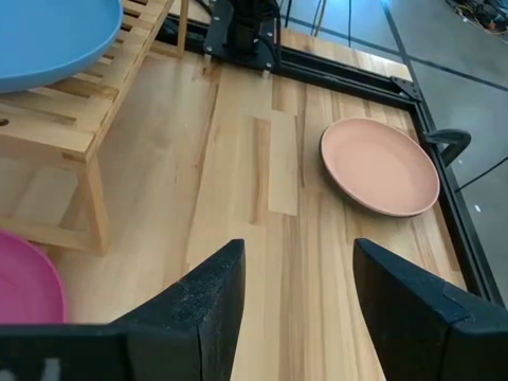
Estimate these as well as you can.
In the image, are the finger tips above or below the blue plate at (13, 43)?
Below.
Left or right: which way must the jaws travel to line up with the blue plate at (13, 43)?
Left!
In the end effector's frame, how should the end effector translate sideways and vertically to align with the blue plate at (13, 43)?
20.8 centimetres to the left and 7.1 centimetres up.
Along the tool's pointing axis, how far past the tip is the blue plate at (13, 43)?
Roughly 18.7 centimetres.
